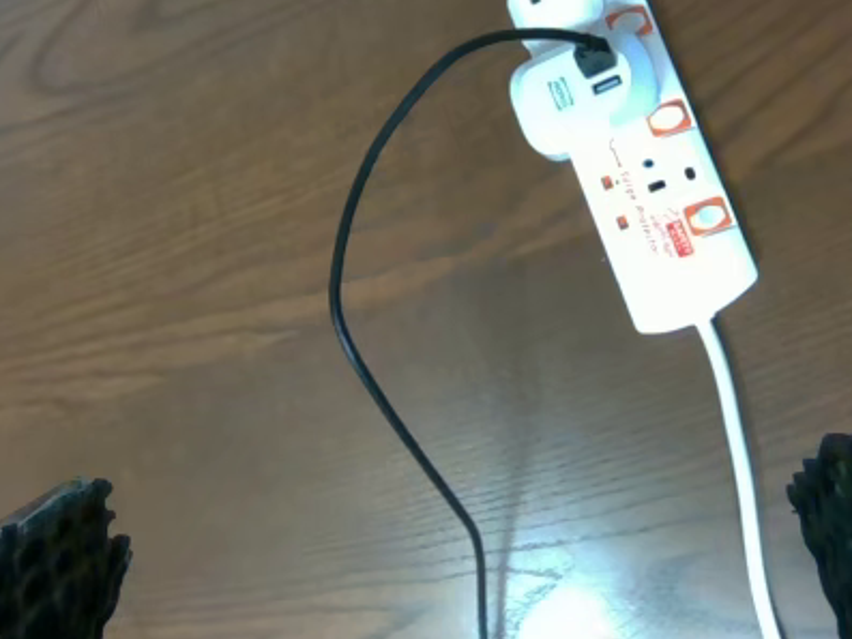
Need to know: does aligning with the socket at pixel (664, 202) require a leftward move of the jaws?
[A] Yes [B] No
B
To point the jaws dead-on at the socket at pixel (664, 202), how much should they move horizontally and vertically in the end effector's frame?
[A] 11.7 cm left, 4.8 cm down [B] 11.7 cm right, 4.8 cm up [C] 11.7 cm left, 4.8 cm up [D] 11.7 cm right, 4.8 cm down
D
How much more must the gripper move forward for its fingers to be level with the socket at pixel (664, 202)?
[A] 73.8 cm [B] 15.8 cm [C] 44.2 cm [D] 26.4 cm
D
